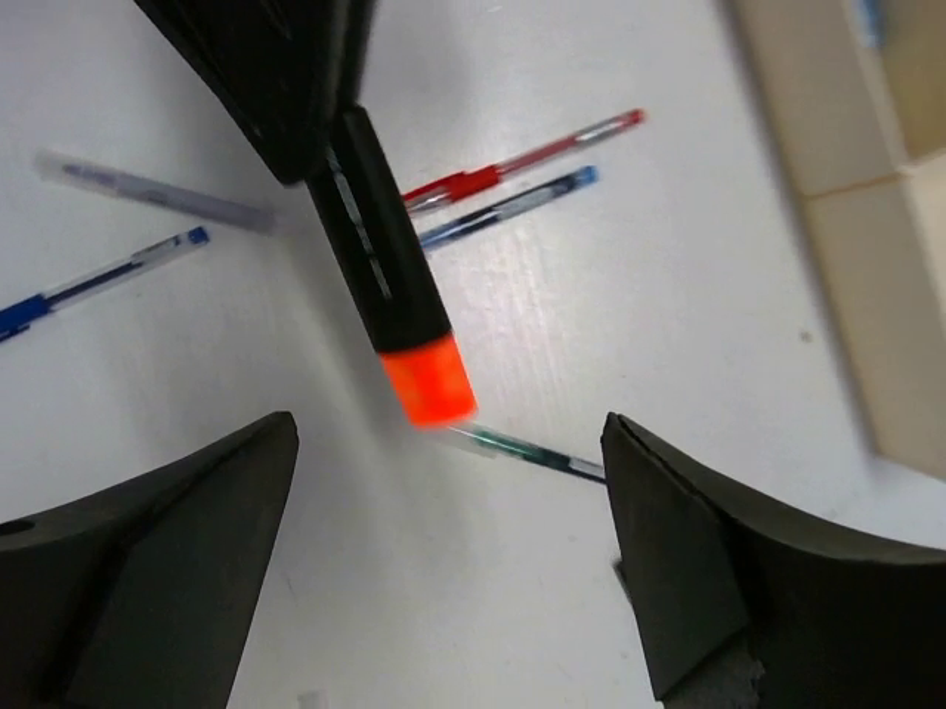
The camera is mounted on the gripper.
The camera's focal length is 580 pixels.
lateral correction for the blue pen at x=27, y=310	left
Euclidean distance to the red pen at x=458, y=185 from fingertips	0.19m
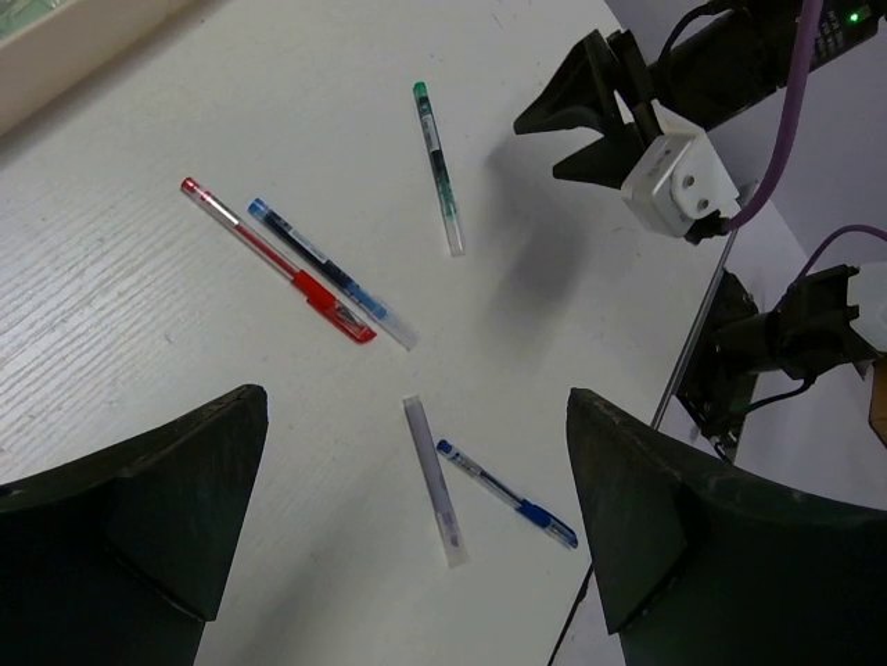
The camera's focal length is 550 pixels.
lateral correction for the red pen at x=319, y=294	left
Euclidean distance to the green pen at x=426, y=117 from fingertips	0.34m
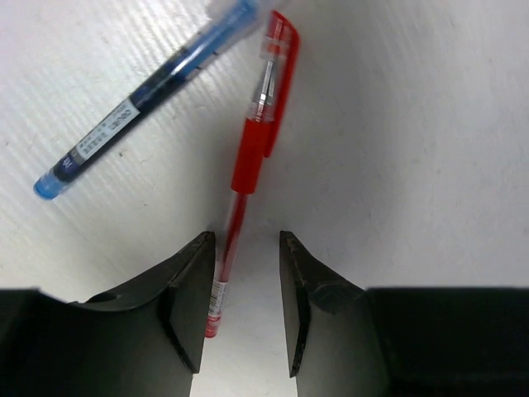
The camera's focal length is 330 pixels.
lateral correction for the red pen at x=279, y=49	right
Euclidean distance to the blue pen at x=235, y=16 from fingertips	0.09m
